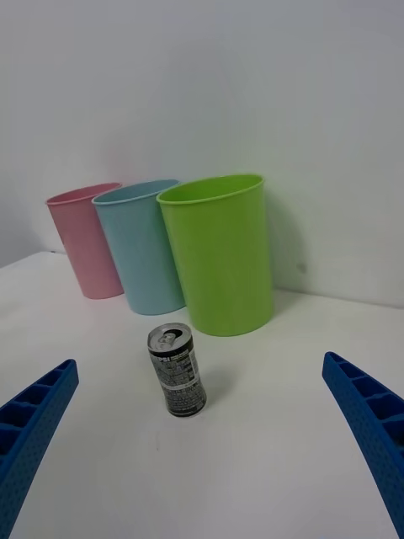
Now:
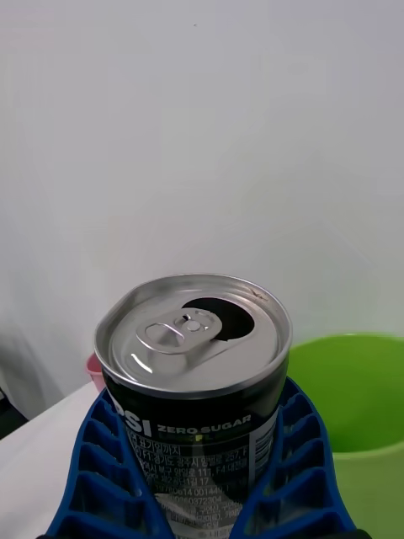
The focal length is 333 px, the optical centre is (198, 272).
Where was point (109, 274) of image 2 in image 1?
[61, 141]
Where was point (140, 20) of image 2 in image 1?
out of view
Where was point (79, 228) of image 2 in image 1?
[34, 98]
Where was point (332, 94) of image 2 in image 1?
[228, 6]
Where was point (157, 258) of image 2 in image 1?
[104, 125]
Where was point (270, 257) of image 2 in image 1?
[185, 122]
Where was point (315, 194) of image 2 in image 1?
[214, 77]
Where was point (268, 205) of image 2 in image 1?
[186, 83]
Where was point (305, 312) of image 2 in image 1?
[203, 163]
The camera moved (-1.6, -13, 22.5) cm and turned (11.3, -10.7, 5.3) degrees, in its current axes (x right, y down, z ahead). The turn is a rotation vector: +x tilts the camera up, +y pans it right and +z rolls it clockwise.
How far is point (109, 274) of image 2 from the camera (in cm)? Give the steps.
Match in image 1: (61, 141)
Lens distortion: small
Without the rotation = (61, 141) rotated by (-11.3, 10.7, -5.3) degrees = (127, 226)
Parallax in y = 226 − 274 = -48 px
Pixels from centre = 226 − 272 = -46 px
Depth = (focal length × move down − pixels from centre × move ahead) / parallax = (333 × (-13) − (-46) × 22.5) / (-48) = (-4329 − (-1035)) / (-48) = -3294 / (-48) = 68.6 cm
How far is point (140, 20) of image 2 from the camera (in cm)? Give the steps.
Match in image 1: out of view, so can't triangulate
Depth by eye ≈ 41.9 cm
